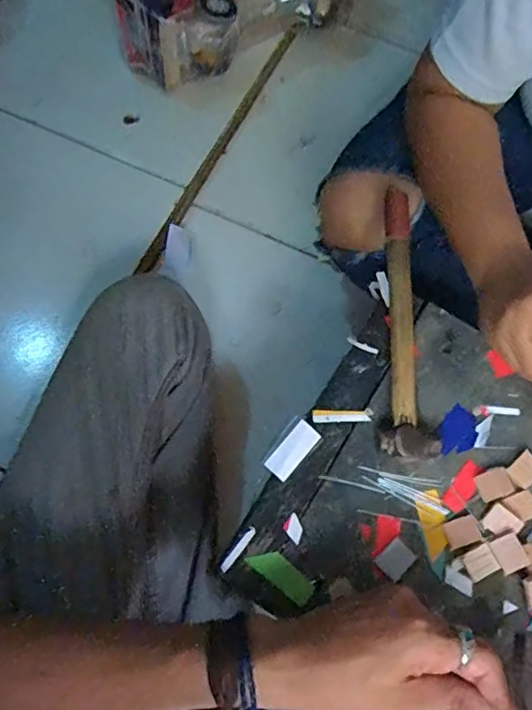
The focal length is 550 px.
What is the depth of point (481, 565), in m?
0.395
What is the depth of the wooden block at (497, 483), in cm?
42.0
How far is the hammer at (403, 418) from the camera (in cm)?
45.0
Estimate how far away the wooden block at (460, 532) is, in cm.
40.5
